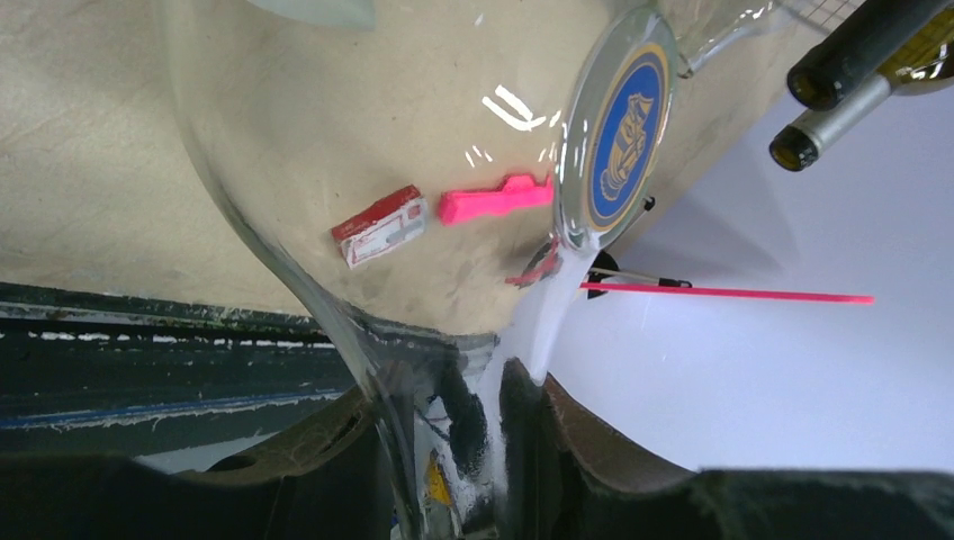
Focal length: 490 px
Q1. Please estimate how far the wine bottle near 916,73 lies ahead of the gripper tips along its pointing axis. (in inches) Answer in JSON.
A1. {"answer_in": 8.3}

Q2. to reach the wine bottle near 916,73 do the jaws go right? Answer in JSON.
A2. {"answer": true}

